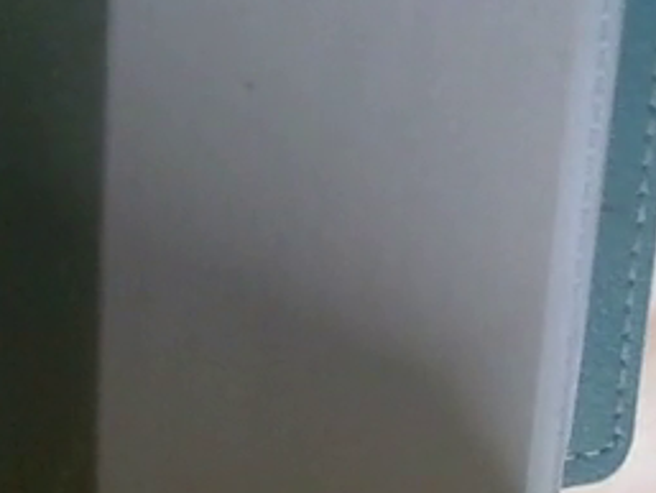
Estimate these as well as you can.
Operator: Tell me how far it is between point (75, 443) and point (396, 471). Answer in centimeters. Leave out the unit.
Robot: 2.6
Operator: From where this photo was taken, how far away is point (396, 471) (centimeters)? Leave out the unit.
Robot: 7.9
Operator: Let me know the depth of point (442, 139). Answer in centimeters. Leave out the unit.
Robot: 7.4
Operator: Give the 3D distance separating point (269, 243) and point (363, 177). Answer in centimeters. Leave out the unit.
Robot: 0.8
